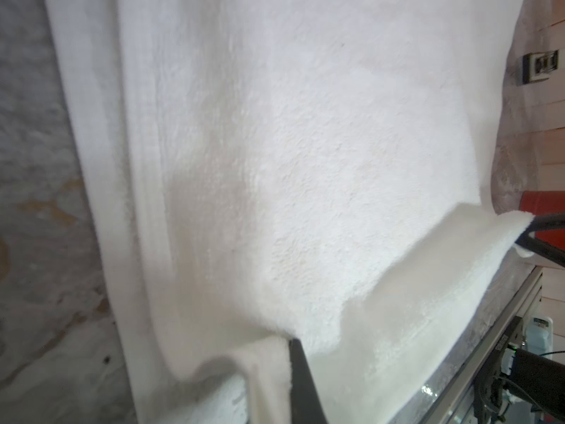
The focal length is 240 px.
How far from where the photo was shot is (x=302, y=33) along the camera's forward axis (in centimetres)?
9.8

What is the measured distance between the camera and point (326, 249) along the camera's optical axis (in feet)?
0.358

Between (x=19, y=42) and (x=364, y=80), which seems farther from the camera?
(x=364, y=80)

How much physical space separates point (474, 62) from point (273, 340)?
0.258m

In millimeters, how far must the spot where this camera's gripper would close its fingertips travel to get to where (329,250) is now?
45

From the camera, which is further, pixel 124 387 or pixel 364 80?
pixel 364 80

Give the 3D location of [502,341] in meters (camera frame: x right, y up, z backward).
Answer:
(0.333, -0.183, -0.348)

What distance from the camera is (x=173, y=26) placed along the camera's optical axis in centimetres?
7.7

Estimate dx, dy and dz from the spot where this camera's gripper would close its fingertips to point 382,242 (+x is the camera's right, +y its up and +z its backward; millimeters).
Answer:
(55, 37, -39)

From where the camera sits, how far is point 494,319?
331 mm

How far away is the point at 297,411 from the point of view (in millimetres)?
60

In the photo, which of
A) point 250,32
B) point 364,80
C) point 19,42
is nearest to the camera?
point 19,42

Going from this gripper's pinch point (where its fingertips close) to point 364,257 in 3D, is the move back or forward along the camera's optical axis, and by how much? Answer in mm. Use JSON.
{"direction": "forward", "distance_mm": 32}

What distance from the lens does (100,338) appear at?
7.7 centimetres

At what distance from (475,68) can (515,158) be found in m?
0.230

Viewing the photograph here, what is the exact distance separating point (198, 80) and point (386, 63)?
10.3 cm

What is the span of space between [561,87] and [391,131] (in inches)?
24.91

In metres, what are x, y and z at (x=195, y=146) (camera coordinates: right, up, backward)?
(-0.029, 0.020, -0.081)

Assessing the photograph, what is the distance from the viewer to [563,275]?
1.666 feet

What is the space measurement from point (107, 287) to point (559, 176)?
2.522ft

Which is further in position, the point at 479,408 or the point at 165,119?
the point at 479,408

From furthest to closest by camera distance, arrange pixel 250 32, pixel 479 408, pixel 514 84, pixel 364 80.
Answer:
pixel 514 84 > pixel 479 408 > pixel 364 80 > pixel 250 32

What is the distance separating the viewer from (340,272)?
11.5 cm

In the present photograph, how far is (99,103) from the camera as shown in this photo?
73 millimetres

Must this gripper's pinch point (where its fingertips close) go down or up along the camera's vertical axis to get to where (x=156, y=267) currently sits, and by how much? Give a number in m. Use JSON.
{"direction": "up", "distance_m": 0.035}

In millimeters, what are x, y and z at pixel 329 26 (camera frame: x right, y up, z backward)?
(21, 76, -105)
